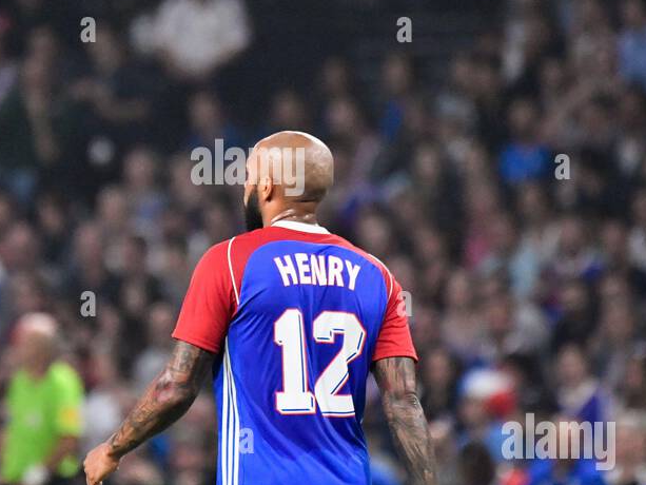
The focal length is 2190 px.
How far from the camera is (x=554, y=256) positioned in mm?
12712

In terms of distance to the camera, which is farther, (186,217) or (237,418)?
(186,217)

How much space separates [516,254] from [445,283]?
0.50 meters

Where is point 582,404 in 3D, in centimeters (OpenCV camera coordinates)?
(137, 86, 1164)

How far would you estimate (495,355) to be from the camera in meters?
12.1

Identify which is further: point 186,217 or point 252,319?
point 186,217

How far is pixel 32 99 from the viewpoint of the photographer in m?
13.8

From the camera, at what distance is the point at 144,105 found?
550 inches

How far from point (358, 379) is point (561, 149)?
762 cm

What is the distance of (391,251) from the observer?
12.8 metres

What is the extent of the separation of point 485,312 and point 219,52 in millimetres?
2935

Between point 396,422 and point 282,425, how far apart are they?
303mm

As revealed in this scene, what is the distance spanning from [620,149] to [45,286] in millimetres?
3526

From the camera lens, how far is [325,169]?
18.8ft

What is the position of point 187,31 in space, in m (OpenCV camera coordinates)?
(-0.89, -1.39, 14.30)

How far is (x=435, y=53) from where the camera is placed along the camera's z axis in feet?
46.8

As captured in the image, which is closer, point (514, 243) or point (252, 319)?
point (252, 319)

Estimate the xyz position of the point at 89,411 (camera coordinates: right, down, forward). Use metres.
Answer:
(-1.28, 0.93, 11.97)

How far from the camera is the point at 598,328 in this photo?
481 inches

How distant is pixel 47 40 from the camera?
13.9 meters

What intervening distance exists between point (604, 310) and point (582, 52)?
2054 mm
